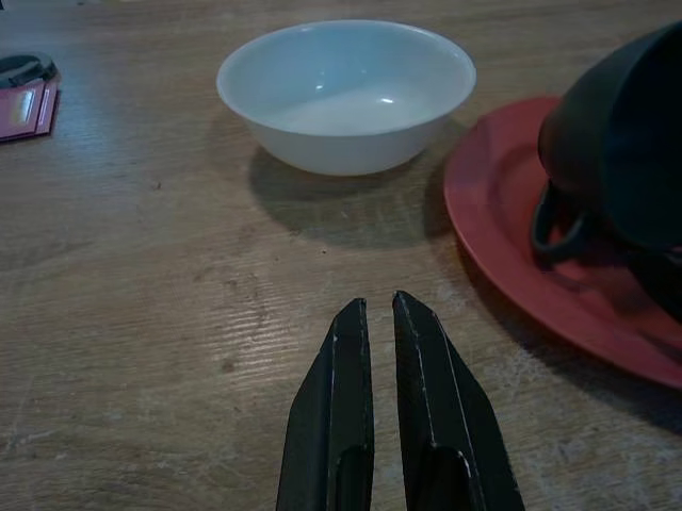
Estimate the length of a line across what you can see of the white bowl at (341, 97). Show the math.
True size ≈ 13.4 cm
Edge pixels: (222, 97), (466, 97)
Size in pixels = 466 - 222 = 244 px
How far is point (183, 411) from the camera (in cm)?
16.4
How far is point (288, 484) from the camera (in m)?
0.063
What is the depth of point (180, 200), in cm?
25.3
